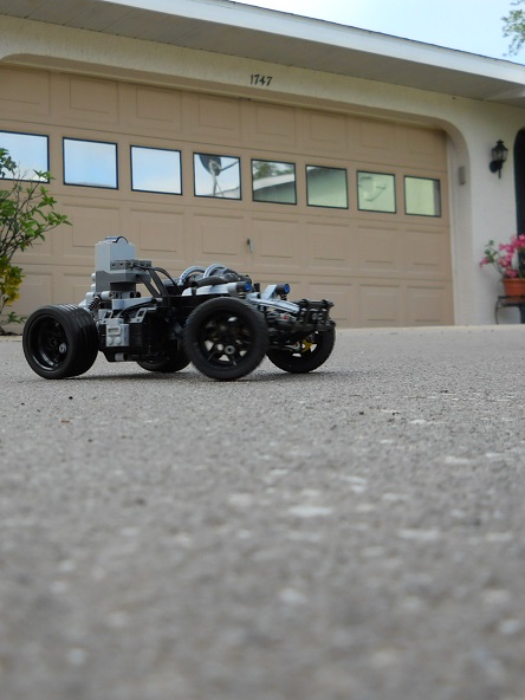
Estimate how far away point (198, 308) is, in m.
0.720
